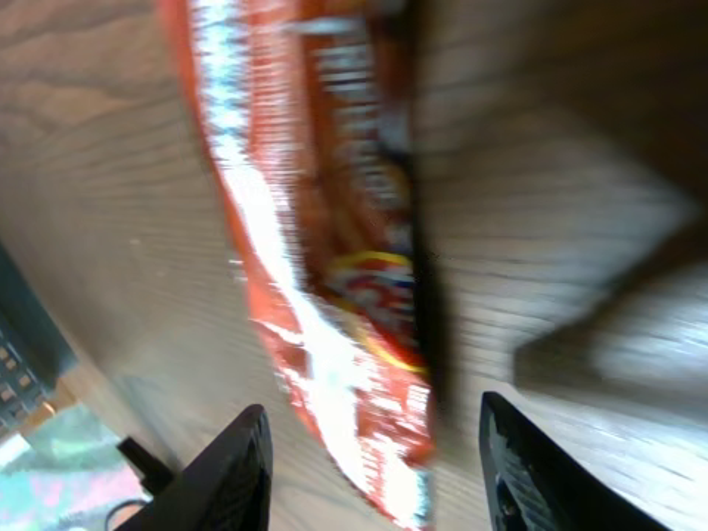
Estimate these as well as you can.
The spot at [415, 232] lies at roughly 94 millimeters from the camera.
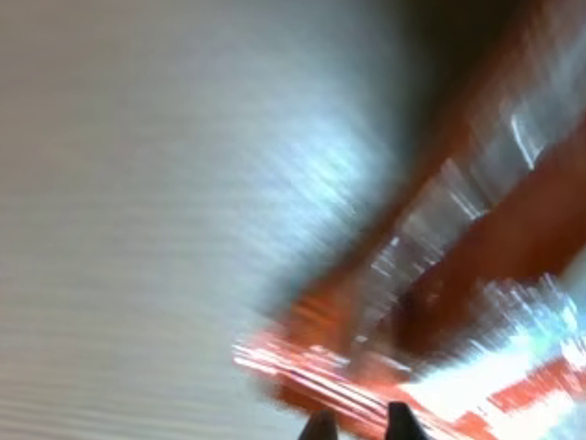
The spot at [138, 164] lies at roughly 121 millimeters from the camera.
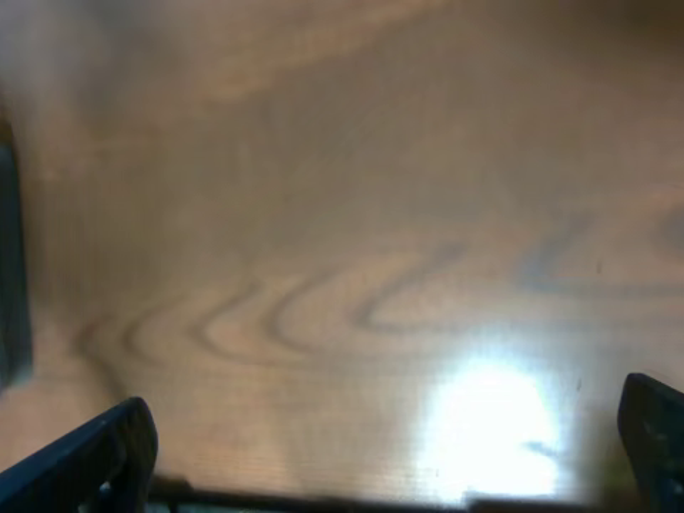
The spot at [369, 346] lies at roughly 383 millimeters from the camera.
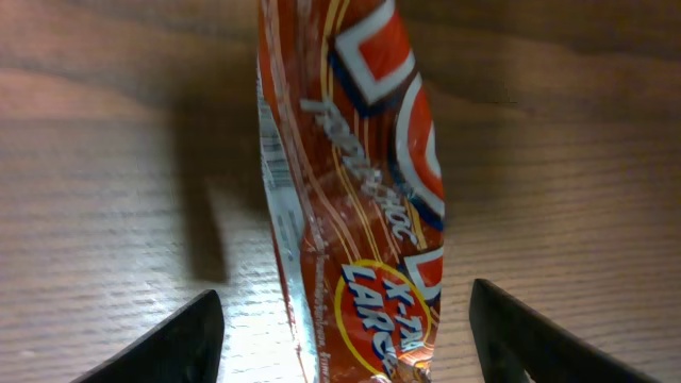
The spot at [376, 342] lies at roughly 77 millimeters from the camera.
